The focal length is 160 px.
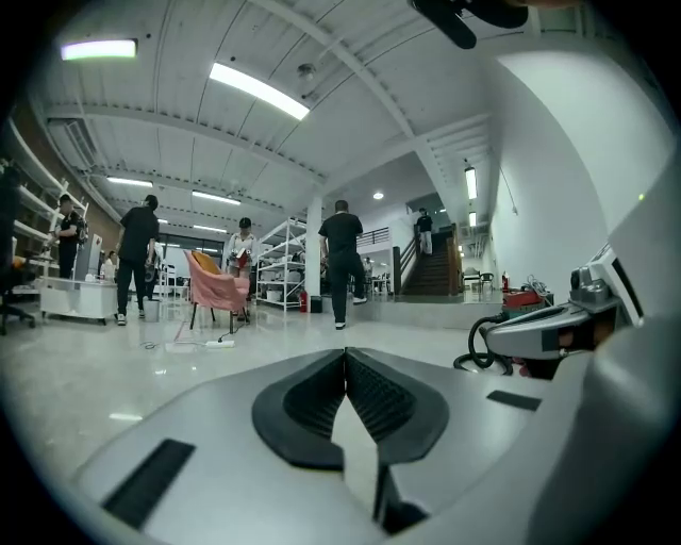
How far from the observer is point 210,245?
4.90m

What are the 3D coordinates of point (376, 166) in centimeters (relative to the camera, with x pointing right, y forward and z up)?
(60.3, 255.2, 185.8)

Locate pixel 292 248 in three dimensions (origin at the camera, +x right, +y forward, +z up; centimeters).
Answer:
(-115.4, 357.8, 50.1)

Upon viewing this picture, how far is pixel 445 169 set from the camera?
2697 mm

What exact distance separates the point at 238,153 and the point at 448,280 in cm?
537.1

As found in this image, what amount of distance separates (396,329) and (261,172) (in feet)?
12.61

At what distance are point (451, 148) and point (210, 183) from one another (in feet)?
16.91

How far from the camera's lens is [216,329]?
144.8 centimetres

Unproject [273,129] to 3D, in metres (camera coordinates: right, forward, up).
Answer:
(-1.068, 1.916, 2.207)

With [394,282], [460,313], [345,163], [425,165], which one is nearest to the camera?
[460,313]

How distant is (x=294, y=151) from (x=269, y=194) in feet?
5.47

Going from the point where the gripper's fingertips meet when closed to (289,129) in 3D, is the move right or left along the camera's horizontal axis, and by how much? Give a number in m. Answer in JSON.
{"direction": "left", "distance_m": 0.826}

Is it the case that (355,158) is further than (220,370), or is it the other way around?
(355,158)

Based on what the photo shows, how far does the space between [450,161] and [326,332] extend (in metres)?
3.71

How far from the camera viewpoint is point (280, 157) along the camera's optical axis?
2.48 m

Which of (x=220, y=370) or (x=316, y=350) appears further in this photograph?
(x=316, y=350)

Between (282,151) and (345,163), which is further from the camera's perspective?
(345,163)

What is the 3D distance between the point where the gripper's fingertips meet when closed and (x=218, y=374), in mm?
1013

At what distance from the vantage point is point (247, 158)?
2.45 metres

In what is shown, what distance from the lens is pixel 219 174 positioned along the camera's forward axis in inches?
106.00

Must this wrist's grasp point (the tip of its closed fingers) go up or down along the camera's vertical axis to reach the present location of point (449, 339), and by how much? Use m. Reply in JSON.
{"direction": "down", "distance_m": 0.582}

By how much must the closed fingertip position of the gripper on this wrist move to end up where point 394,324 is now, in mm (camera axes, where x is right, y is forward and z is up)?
(687, 1931, -670)

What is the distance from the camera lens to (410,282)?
14.174 feet

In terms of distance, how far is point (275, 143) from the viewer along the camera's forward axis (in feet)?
7.22

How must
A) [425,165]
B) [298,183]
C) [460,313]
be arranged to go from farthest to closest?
1. [298,183]
2. [425,165]
3. [460,313]

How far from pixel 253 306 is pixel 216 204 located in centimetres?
318.9

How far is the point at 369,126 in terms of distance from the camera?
6.387 feet
